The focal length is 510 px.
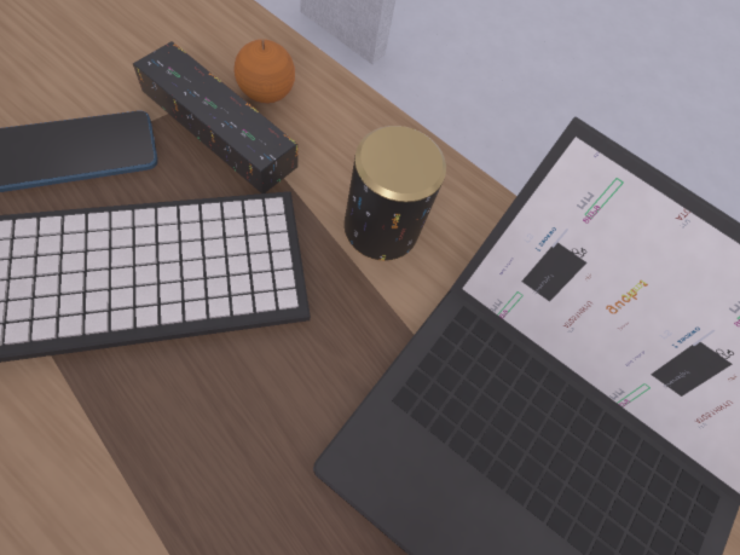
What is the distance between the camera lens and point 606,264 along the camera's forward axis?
1.254 feet

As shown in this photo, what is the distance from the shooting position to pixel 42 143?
0.484 meters

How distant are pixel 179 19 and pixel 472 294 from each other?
45.4cm

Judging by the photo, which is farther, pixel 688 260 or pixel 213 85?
pixel 213 85

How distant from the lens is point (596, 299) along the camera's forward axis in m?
0.400

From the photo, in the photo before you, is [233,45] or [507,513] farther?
[233,45]

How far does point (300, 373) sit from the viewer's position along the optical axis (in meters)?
0.432

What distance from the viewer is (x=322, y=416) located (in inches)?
16.51

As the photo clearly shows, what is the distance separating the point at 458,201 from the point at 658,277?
21.6 cm

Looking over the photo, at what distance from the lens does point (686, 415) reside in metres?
0.408

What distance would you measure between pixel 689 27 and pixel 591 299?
6.982ft

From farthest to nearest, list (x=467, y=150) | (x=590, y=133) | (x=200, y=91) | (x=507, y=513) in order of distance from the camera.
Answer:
(x=467, y=150) → (x=200, y=91) → (x=507, y=513) → (x=590, y=133)

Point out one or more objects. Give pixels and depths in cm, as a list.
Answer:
- box (217, 116): 48.7 cm
- can (392, 191): 39.1 cm
- keyboard (140, 273): 43.3 cm
- laptop (573, 385): 44.7 cm

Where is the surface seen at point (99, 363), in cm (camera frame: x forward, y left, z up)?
(41.4, 21.8, -6.9)

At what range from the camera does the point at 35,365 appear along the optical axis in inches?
16.06

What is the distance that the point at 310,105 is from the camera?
21.98 inches

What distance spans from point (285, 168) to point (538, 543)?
0.392 m

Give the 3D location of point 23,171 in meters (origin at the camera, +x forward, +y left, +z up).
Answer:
(0.469, 0.315, 0.097)
